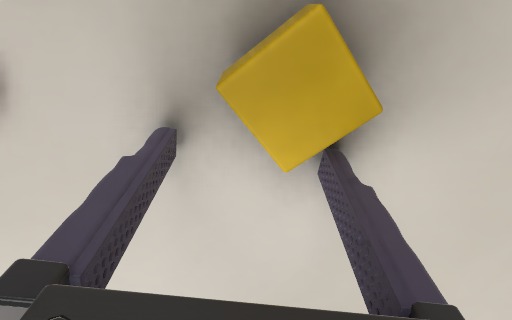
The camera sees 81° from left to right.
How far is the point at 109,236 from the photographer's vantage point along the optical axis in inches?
3.44

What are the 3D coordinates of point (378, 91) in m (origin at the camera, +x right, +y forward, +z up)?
(0.065, 0.159, 0.036)

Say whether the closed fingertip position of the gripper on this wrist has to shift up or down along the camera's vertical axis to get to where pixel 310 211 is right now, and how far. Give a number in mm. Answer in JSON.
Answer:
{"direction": "down", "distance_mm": 38}

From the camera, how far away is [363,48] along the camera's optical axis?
5.89 inches

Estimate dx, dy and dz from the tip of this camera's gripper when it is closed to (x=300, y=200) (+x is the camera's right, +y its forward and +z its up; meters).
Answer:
(0.032, 0.023, -0.030)

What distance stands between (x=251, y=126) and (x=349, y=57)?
46mm

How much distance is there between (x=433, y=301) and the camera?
0.080 metres

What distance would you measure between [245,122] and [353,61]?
0.048m

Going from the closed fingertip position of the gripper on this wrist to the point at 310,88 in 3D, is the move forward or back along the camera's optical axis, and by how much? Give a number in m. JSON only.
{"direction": "back", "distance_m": 0.050}

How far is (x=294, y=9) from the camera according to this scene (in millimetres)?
142

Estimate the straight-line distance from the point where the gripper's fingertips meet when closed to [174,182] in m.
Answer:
0.053

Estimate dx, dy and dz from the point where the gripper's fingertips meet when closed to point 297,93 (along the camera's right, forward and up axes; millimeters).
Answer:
(20, -49, 22)

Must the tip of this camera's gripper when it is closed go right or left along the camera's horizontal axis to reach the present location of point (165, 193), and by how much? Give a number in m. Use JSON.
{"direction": "left", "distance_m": 0.053}

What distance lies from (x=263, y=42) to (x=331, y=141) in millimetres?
51

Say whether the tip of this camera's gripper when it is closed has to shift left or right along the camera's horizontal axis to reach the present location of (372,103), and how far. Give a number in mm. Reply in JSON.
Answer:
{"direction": "right", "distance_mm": 51}

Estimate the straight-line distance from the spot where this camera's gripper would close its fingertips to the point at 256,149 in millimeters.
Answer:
8

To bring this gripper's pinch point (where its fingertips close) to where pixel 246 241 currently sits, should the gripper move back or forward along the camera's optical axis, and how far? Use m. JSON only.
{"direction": "forward", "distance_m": 0.038}

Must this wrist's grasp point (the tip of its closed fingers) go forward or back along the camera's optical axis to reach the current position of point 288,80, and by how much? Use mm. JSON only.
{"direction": "back", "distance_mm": 51}

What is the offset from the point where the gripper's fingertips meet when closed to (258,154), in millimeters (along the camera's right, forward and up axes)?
(5, 8, -1)

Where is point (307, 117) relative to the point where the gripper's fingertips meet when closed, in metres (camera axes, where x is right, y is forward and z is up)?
(0.025, -0.044, 0.013)
